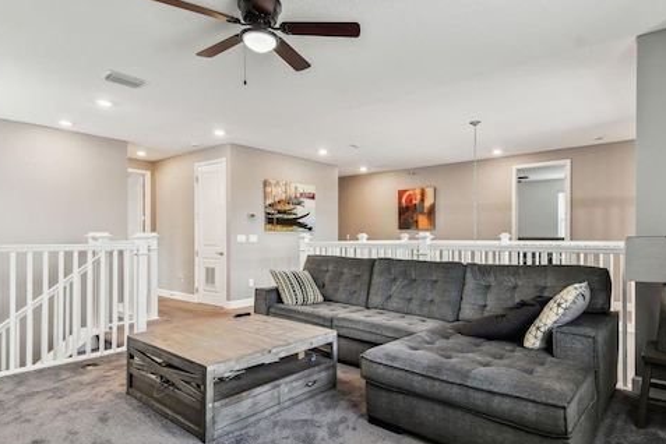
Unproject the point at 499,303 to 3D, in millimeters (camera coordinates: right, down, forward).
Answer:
(1236, 610, 3025)

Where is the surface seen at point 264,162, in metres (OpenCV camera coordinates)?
(-1.15, -0.99, 7.06)

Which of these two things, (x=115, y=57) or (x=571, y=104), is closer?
(x=115, y=57)

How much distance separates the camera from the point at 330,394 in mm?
2751

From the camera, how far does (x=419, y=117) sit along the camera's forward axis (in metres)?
5.13

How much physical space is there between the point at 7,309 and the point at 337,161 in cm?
553

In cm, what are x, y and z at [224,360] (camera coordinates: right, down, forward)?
(-59, 75, 220)

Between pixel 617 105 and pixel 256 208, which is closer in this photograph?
pixel 617 105

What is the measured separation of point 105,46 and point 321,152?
4305 mm

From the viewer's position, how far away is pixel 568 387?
174 centimetres

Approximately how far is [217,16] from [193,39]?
886mm

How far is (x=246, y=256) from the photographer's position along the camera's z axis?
668 cm

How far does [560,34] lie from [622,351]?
2.34m

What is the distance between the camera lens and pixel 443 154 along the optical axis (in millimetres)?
7304

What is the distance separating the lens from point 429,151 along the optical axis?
7.09 metres

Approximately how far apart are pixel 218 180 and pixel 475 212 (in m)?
4.66

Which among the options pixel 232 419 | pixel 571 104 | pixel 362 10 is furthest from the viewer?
pixel 571 104

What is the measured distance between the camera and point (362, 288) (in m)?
3.99

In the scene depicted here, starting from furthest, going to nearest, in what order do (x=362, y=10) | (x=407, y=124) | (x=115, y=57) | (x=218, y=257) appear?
(x=218, y=257) > (x=407, y=124) > (x=115, y=57) > (x=362, y=10)

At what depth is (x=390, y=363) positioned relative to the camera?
222 centimetres

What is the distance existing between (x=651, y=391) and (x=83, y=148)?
6.97m

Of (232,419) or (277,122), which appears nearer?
(232,419)

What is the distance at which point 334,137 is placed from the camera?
617 centimetres
